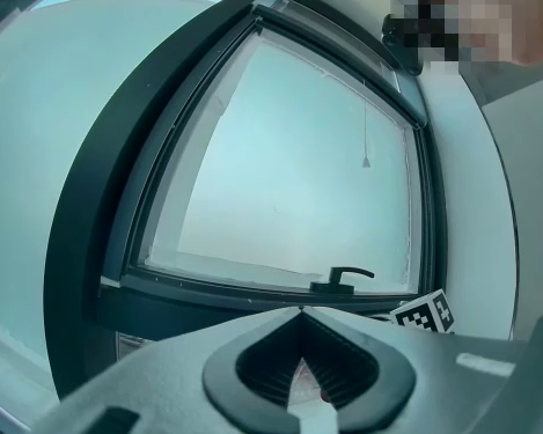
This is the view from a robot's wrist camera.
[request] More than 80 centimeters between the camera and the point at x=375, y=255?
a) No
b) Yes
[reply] a
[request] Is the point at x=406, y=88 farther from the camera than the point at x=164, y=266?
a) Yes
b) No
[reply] a
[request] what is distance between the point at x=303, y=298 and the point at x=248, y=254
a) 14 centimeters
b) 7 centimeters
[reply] a
